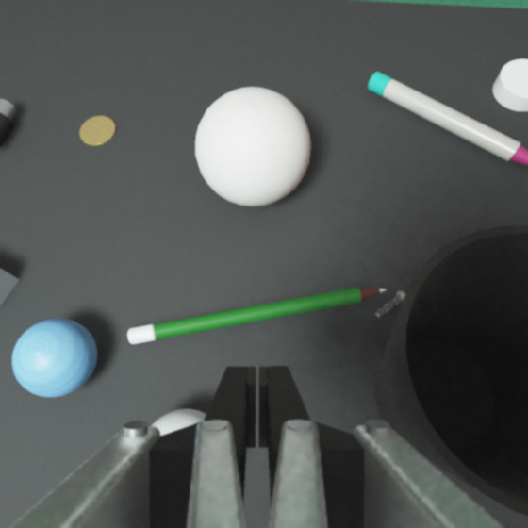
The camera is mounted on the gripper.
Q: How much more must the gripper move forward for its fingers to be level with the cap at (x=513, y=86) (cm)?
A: Approx. 15.7 cm.
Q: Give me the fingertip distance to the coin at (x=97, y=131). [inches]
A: It's 9.6 in.
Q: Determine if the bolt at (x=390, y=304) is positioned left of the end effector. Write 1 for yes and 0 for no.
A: 0
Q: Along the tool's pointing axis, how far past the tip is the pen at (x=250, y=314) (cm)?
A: 10.7 cm or so.
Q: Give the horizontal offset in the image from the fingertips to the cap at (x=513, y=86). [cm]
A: About 17.0 cm to the right, I think.
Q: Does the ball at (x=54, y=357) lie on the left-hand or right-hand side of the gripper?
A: The ball at (x=54, y=357)? left.
